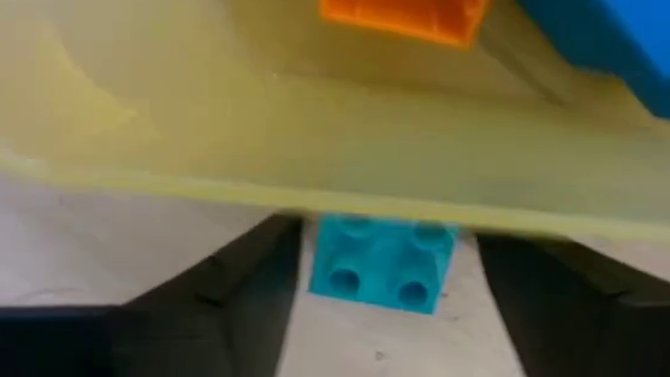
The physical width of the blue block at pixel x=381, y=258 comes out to 3.1 cm.
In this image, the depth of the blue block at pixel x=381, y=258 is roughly 9.1 cm.
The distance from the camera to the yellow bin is 9.8 cm.
